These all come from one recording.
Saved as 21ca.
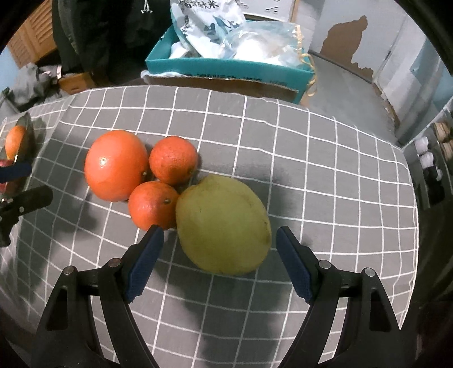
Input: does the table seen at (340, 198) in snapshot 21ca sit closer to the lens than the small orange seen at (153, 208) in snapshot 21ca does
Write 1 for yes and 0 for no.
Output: 0
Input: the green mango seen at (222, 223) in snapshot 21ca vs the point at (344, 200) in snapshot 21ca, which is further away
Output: The point at (344, 200) in snapshot 21ca
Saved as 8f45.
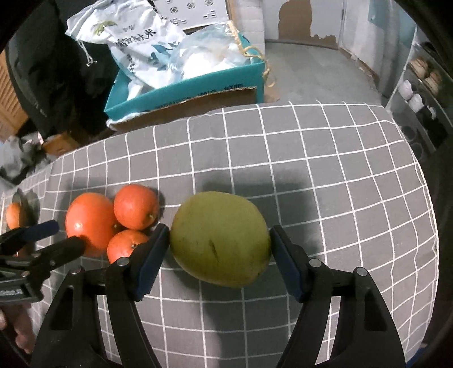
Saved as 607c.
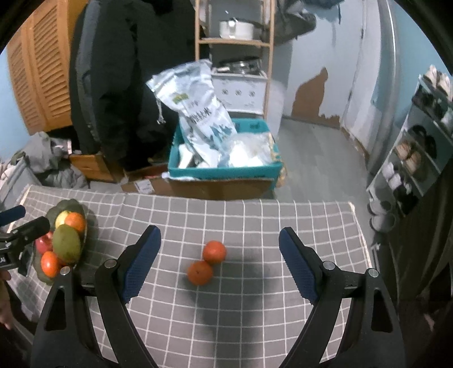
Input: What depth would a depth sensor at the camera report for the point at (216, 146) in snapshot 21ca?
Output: 182 millimetres
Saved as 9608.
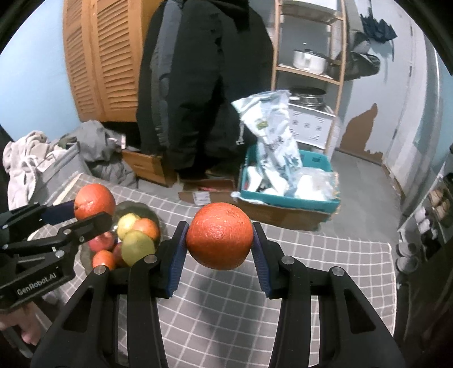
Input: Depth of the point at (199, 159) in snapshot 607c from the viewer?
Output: 583 millimetres
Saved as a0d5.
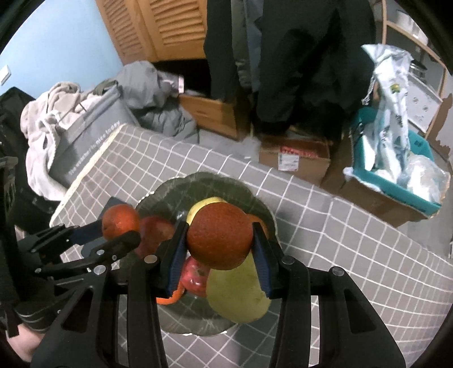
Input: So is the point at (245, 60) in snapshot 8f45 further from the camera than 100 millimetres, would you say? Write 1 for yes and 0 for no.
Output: 1
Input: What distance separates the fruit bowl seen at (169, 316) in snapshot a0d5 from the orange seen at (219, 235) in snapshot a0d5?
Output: 231 millimetres
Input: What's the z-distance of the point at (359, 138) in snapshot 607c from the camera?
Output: 1219 millimetres
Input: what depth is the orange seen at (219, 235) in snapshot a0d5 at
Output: 92 millimetres
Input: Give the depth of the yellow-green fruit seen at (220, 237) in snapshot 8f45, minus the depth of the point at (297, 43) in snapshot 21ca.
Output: -125 millimetres
